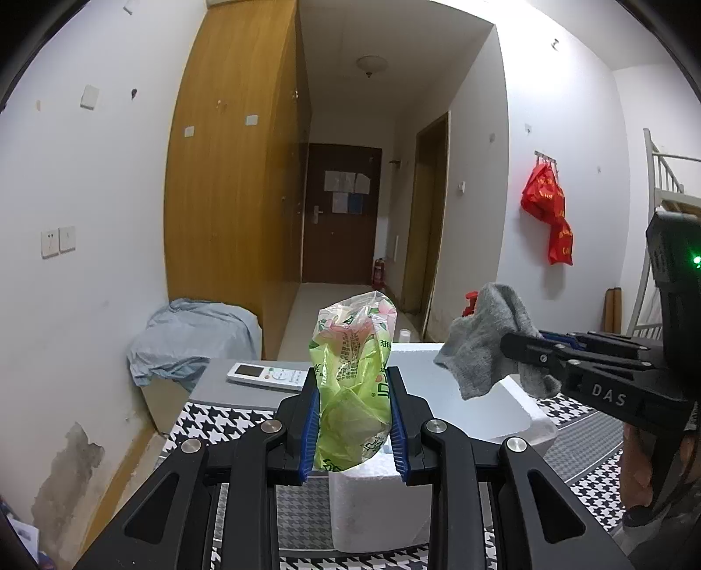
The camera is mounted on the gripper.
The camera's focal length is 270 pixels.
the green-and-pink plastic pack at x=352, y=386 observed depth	0.1 metres
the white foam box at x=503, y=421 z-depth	0.2 metres
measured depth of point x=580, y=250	1.4 metres
